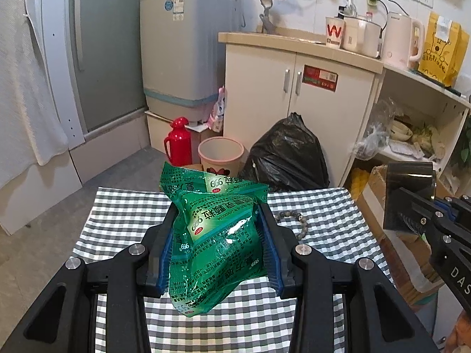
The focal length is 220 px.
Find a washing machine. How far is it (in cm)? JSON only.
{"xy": [188, 45], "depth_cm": 95.6}
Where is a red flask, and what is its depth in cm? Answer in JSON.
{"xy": [176, 142], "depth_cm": 110.7}
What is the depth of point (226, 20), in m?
1.03
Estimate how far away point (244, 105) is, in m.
1.06
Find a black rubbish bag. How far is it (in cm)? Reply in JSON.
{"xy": [286, 155], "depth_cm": 88.5}
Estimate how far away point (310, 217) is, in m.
0.40
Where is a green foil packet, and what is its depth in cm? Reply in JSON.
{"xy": [217, 237], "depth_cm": 9.1}
